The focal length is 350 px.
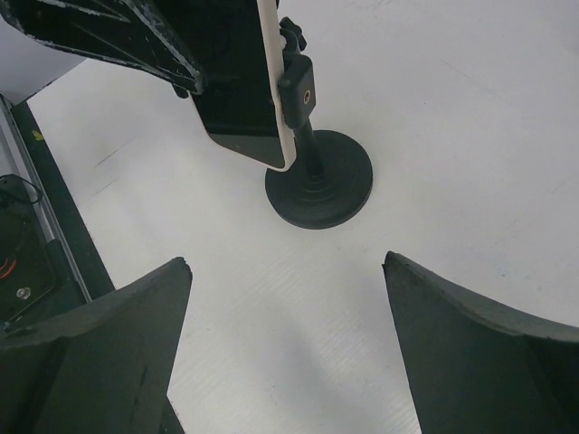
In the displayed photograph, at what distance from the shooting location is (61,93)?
52.8cm

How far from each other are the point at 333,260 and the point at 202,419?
18.3 cm

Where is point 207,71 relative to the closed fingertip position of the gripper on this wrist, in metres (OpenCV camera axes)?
(-0.047, -0.104, 0.054)

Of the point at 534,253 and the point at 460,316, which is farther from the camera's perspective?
the point at 534,253

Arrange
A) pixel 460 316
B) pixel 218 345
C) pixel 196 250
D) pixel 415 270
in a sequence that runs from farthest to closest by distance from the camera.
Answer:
pixel 196 250 → pixel 218 345 → pixel 415 270 → pixel 460 316

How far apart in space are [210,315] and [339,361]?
0.427 ft

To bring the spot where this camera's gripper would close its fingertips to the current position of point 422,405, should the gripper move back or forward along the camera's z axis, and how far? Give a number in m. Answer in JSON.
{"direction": "back", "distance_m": 0.040}

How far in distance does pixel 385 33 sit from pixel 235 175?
260 millimetres

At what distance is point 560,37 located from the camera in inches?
15.10

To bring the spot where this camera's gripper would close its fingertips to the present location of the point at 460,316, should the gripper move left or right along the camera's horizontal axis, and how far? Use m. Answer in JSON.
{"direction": "right", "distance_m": 0.042}

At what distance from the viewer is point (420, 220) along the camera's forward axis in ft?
1.102

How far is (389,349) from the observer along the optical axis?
298 mm

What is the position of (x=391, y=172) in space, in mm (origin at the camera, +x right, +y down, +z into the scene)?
(103, -51, 362)

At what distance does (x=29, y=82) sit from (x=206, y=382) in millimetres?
599

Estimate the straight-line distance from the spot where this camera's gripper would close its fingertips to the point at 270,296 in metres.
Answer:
0.196

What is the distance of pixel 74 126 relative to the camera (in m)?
0.492

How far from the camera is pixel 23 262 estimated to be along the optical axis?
1.320ft

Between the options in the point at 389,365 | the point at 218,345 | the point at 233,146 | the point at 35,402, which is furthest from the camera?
the point at 218,345

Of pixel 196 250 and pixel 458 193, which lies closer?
pixel 458 193

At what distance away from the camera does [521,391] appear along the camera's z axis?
0.204ft

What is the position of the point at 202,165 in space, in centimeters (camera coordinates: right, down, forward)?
(-10.4, -6.6, 41.6)

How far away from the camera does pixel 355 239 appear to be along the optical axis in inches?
13.47

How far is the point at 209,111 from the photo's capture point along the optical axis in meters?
0.236

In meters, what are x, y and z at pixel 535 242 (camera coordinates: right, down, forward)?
(0.214, 0.018, 0.307)

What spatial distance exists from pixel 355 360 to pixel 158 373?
0.728 feet

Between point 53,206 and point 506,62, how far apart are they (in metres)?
0.564
